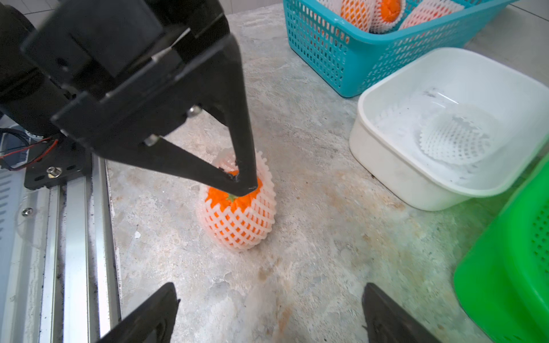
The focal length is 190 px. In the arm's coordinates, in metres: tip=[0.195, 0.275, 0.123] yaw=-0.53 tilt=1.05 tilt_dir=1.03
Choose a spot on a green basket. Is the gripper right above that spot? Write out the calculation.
Green basket: pixel (490, 285)
Going straight down, the gripper lands at: (264, 306)
Gap right in the image ≈ 0.178 m
Gap up in the image ≈ 0.013 m
Image right, in the arm's axes = (cos(yaw), sin(yaw)) = (cos(-0.53), sin(-0.53)) = (0.863, -0.506)
Image up, in the arm's axes = (-sin(yaw), cos(yaw)) = (0.506, 0.863)
Move = gap right · image right + gap up · image up = 0.178 · (0.863, -0.506) + 0.013 · (0.506, 0.863) = (0.160, -0.079) m
Target = tip + move = (0.195, 0.275) + (0.160, -0.079) = (0.355, 0.196) m
Length of the move = √(0.160² + (-0.079)²) = 0.178 m
Lined up (within 0.02 m)? 0.178 ≥ 0.02, so no
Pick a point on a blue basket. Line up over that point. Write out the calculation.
Blue basket: pixel (353, 57)
Going straight down, the gripper lands at: (264, 306)
Gap right in the image ≈ 0.118 m
Gap up in the image ≈ 0.275 m
Image right, in the arm's axes = (cos(yaw), sin(yaw)) = (cos(-0.53), sin(-0.53)) = (0.863, -0.506)
Image up, in the arm's axes = (-sin(yaw), cos(yaw)) = (0.506, 0.863)
Move = gap right · image right + gap up · image up = 0.118 · (0.863, -0.506) + 0.275 · (0.506, 0.863) = (0.241, 0.178) m
Target = tip + move = (0.195, 0.275) + (0.241, 0.178) = (0.436, 0.453) m
Length of the move = √(0.241² + 0.178²) = 0.300 m
Lined up before the move (within 0.02 m)? 0.300 ≥ 0.02, so no
